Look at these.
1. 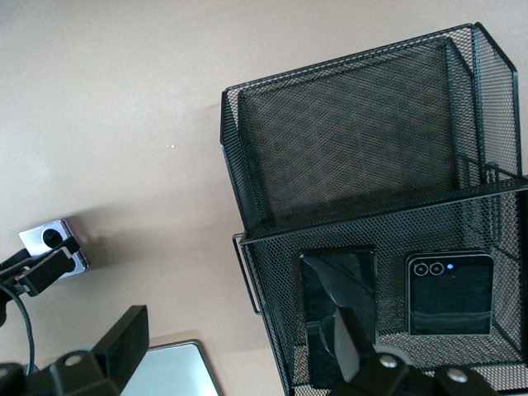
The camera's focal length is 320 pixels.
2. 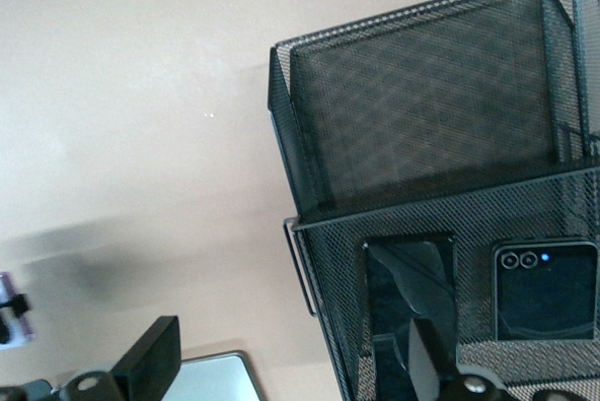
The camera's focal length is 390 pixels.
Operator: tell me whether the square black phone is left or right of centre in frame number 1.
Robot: right
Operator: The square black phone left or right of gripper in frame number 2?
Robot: right
